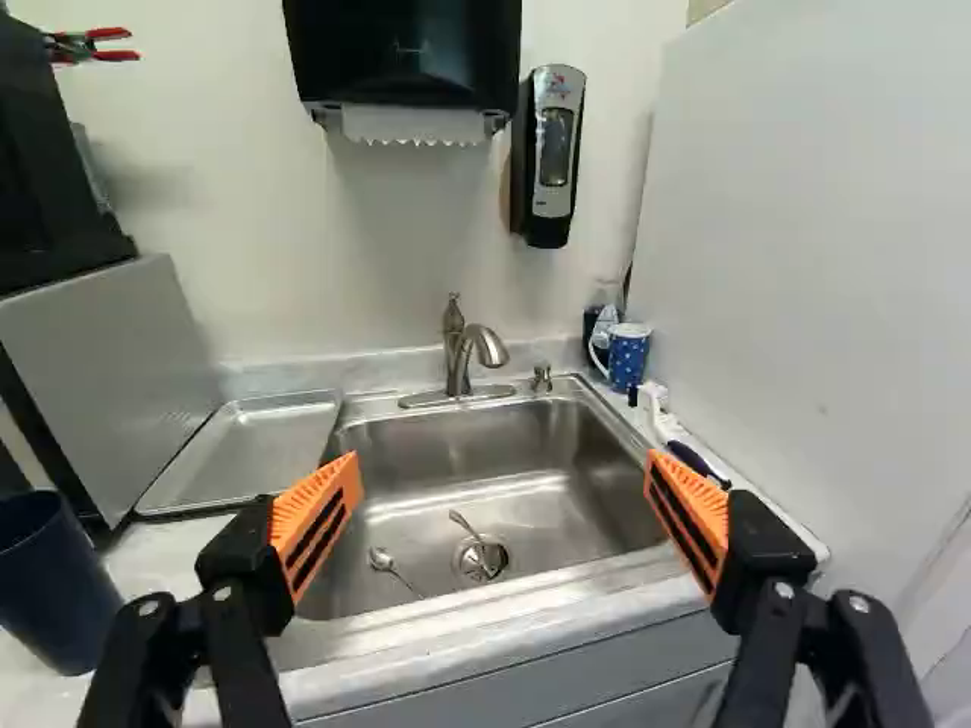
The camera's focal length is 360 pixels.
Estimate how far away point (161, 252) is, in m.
0.656
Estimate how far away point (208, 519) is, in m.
0.502
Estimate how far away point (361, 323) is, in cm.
80.0
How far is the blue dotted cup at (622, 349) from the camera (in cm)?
79.5
